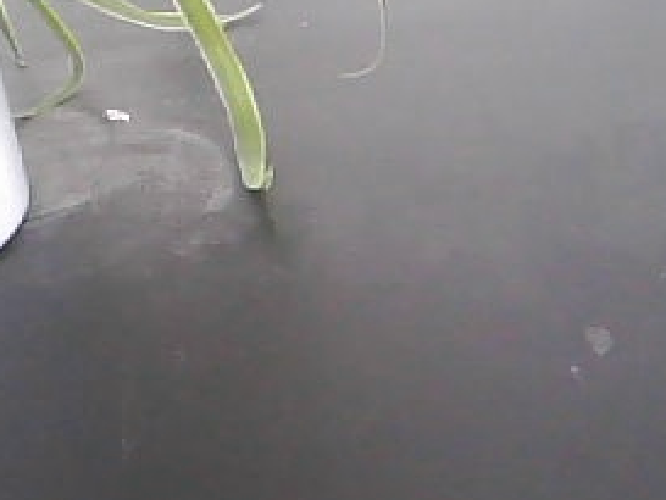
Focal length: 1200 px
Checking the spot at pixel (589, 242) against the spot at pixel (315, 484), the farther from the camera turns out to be the spot at pixel (589, 242).
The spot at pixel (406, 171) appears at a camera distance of 47.7 cm.
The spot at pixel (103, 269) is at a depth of 45.5 cm.
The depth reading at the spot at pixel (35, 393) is 39.7 cm.
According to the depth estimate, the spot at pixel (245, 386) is 37.8 cm from the camera.
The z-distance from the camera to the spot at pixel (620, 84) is 50.7 cm.
